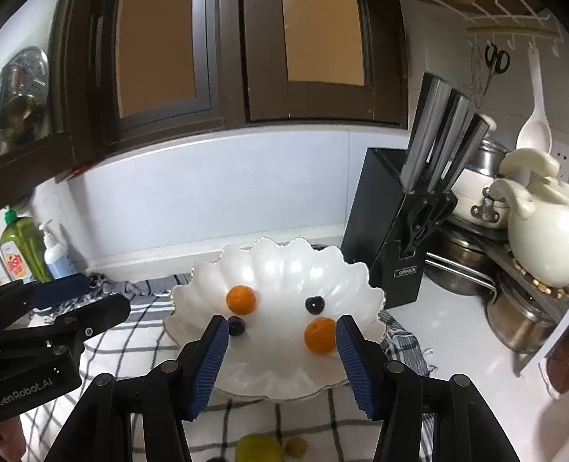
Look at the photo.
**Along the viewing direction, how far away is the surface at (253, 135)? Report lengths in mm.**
379 mm

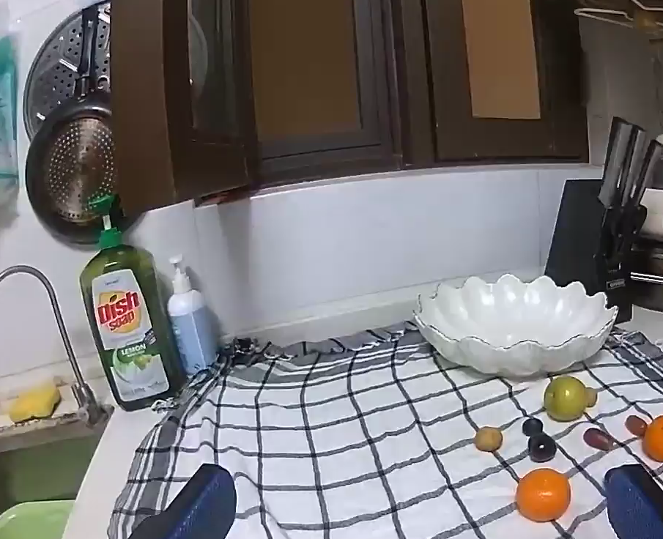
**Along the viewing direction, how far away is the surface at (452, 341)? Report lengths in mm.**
512 mm

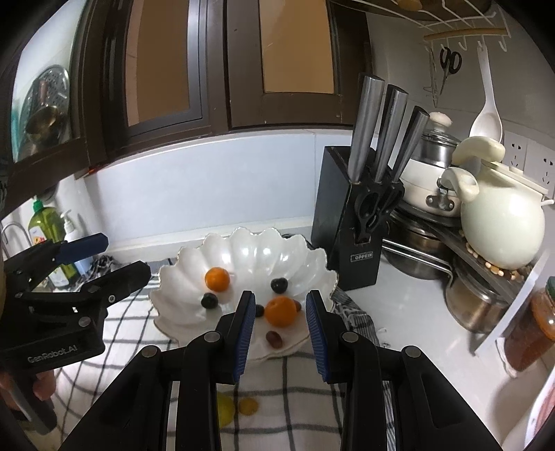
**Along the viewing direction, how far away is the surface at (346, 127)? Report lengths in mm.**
456 mm

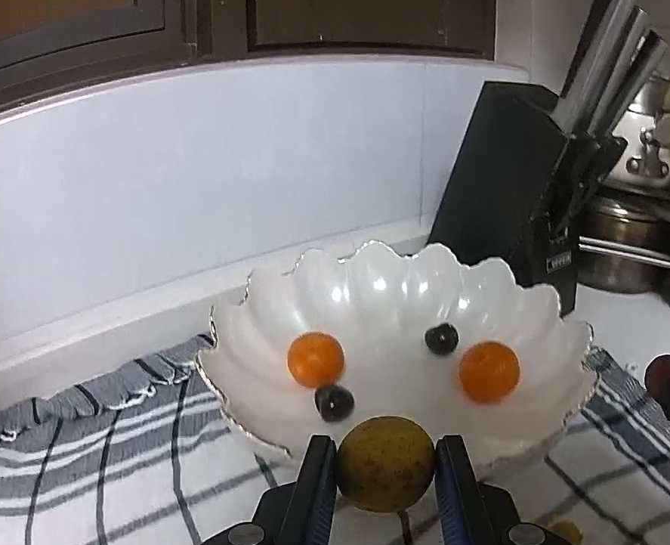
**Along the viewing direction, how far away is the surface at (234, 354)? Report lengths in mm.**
341 mm

